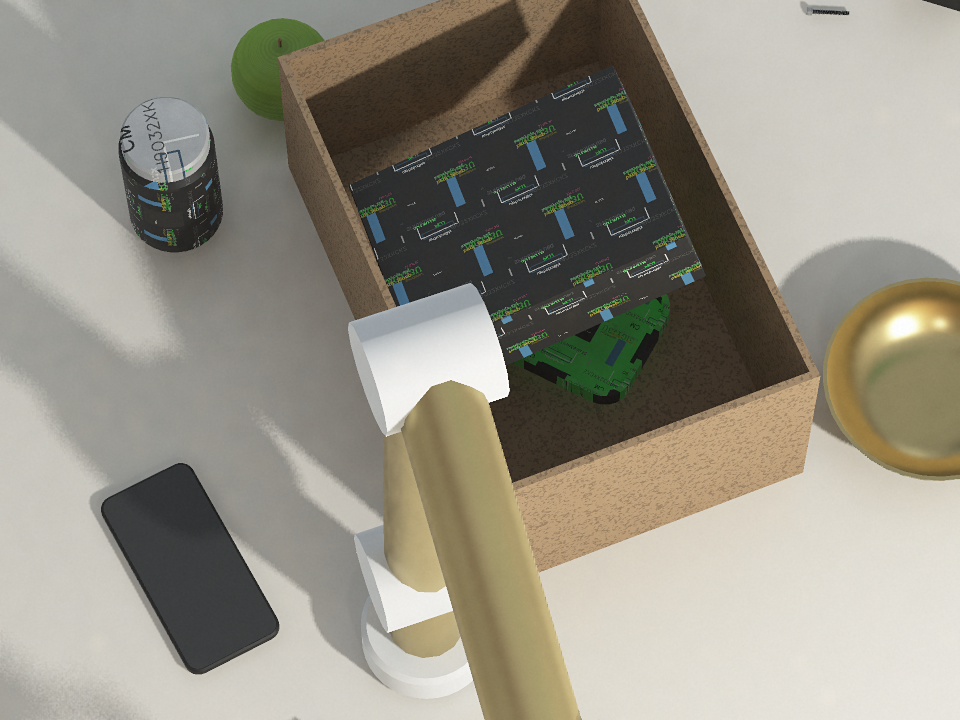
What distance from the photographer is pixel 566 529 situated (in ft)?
9.29

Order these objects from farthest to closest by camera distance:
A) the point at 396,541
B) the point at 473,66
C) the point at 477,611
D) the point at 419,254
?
1. the point at 473,66
2. the point at 419,254
3. the point at 396,541
4. the point at 477,611

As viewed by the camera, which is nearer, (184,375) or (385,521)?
(385,521)

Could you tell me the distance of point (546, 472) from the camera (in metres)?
2.73

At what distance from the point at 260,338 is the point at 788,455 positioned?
407 mm

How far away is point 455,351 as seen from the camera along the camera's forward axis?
2340 millimetres

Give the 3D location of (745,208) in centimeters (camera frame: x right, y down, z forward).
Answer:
(20.1, -11.5, 301.1)

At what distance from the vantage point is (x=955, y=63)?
3064 mm

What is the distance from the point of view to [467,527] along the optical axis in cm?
232.2

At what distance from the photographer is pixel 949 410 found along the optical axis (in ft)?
9.63

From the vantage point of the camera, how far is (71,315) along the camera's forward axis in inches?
117.11

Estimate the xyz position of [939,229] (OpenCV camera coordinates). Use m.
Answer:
(0.348, -0.099, 3.003)

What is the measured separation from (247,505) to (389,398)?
1.935 ft

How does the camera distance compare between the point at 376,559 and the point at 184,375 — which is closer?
the point at 376,559

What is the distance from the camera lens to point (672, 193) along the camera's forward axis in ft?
9.78

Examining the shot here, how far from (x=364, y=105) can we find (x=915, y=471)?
49.4cm

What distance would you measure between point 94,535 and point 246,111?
0.37 m
